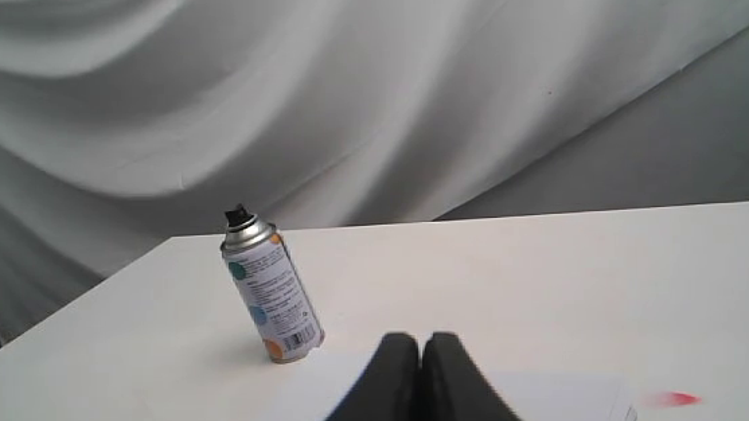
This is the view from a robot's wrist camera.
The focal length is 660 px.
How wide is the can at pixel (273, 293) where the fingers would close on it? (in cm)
Around 5.8 cm across.
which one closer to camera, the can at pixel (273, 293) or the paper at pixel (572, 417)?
The paper sits closer.
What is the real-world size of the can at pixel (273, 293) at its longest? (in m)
0.162 m.
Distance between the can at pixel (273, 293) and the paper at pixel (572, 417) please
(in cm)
They're about 31.2 cm apart.
